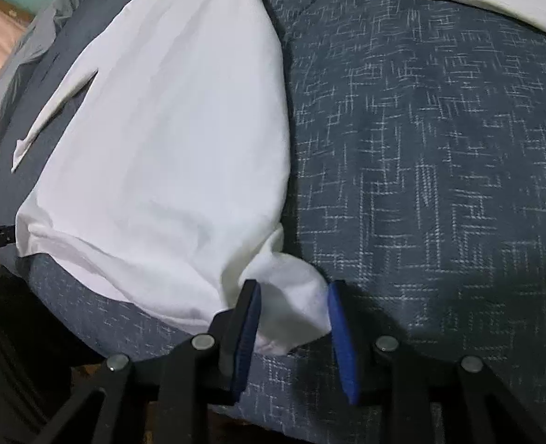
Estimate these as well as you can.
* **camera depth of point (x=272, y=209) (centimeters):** 15.2
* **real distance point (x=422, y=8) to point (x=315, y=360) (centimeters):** 25.3
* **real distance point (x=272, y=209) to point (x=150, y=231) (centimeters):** 9.7
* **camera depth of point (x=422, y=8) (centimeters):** 15.4
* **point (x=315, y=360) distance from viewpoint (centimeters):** 12.6
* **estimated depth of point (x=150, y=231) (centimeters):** 19.3
